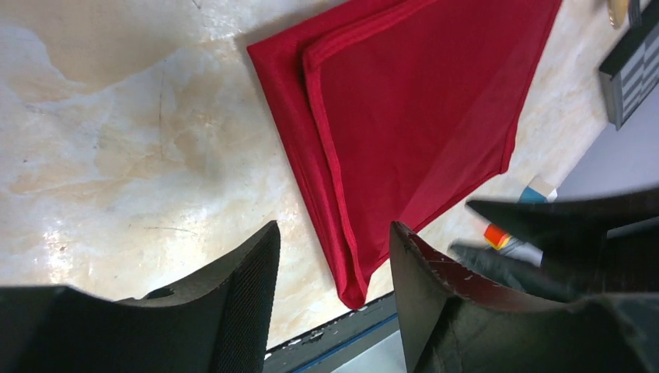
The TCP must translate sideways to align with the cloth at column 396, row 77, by 33 millimeters right.
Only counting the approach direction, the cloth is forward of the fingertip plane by 82 millimeters.
